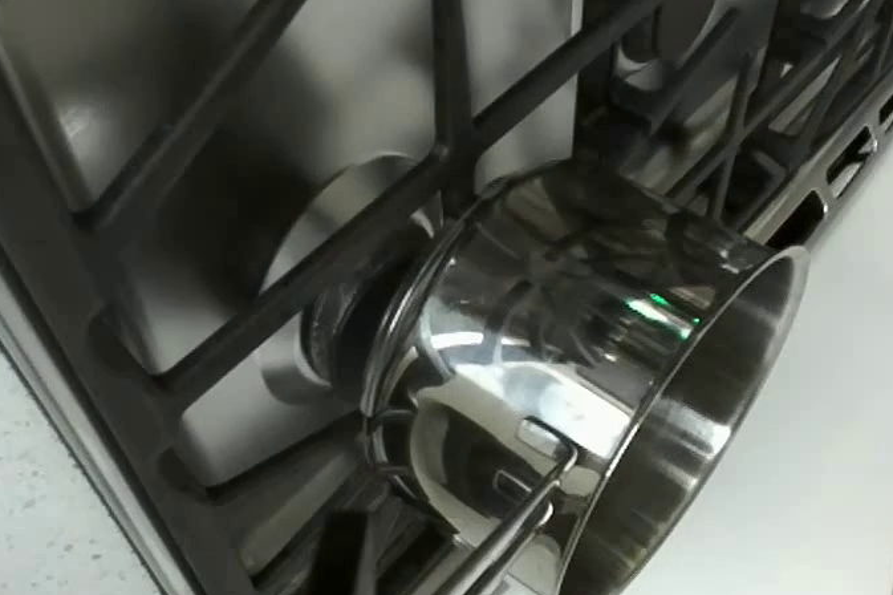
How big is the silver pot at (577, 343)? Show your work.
True size ≈ 15.1 cm
Edge pixels: (463, 542), (660, 197)
Apparent size = √((660 - 463)² + (542 - 197)²) = 397 px
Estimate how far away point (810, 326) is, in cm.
74.3
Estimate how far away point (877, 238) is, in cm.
78.1
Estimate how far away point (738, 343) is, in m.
0.417
